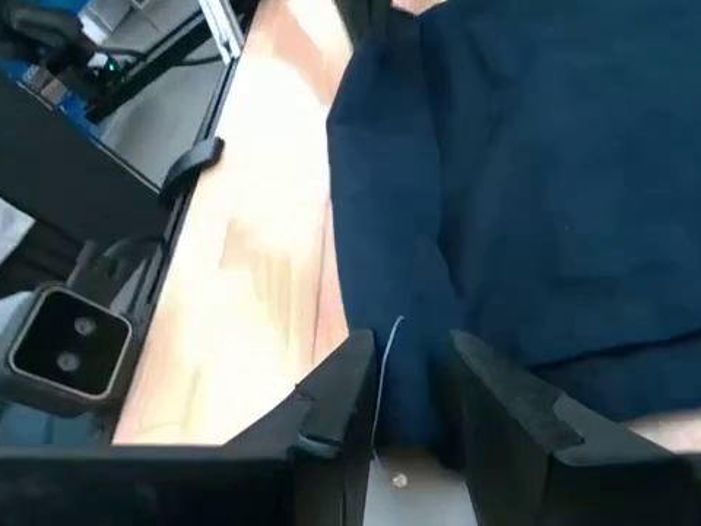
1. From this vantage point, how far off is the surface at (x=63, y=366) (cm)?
Looks like 20.8 centimeters.
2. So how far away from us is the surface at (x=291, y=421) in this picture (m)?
Roughly 0.063 meters from the viewpoint.
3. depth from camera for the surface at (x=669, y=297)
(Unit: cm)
It's 11.0 centimeters away.
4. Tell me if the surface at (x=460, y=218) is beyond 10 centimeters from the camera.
yes
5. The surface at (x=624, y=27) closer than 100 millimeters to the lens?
no
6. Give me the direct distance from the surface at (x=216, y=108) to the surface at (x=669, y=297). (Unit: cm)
Roughly 36.1 centimeters in a straight line.
